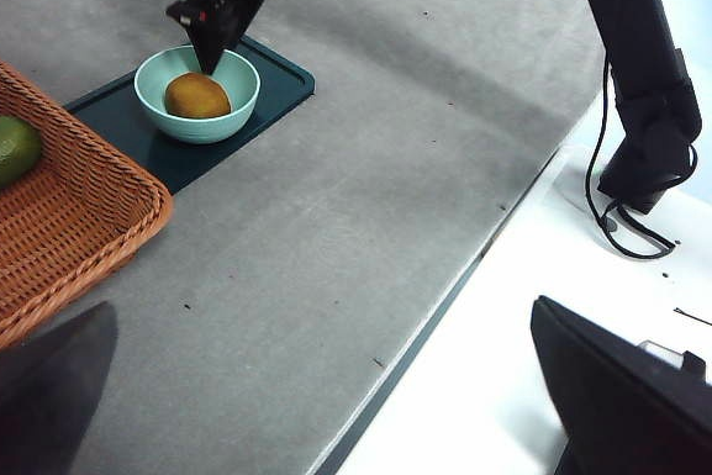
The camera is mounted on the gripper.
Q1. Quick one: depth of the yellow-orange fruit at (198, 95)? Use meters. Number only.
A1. 0.555

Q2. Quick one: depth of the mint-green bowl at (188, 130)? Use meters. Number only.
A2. 0.538

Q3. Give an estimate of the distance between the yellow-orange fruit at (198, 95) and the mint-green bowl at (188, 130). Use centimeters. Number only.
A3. 4.0

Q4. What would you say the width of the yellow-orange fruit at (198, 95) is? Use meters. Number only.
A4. 0.061

